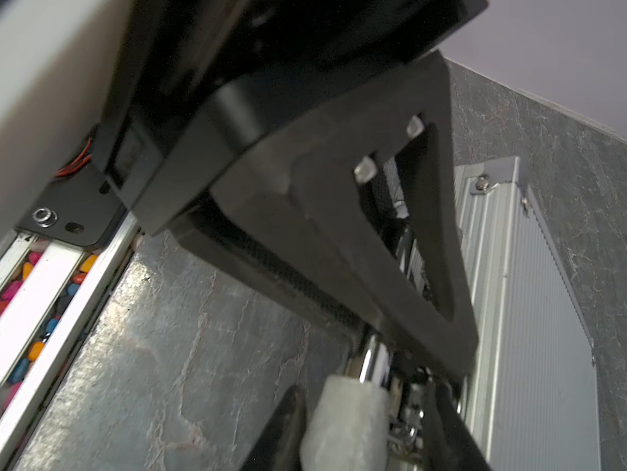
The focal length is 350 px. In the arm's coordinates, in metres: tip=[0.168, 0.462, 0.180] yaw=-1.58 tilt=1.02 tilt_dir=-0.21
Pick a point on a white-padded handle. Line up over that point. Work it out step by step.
White-padded handle: pixel (341, 446)
Spot straight below the gripper: (359, 409)
Offset right in the image: about -0.010 m
Offset up in the image: about -0.007 m
Image right, in the arm's axes = (cos(yaw), sin(yaw)) = (cos(-1.58), sin(-1.58)) = (-0.009, -1.000)
Image up, in the arm's axes = (-sin(yaw), cos(yaw)) = (1.000, -0.009)
Move = offset right * image right + offset up * image up = -0.010 * (-0.009, -1.000) + (-0.007) * (1.000, -0.009) = (-0.007, 0.010) m
Goal = tip + move = (0.168, 0.462) + (-0.007, 0.010) = (0.161, 0.472) m
Length of the move = sqrt((-0.007)^2 + 0.010^2) = 0.012 m
Lined up to begin with (within 0.02 m)? 0.012 < 0.02, so yes
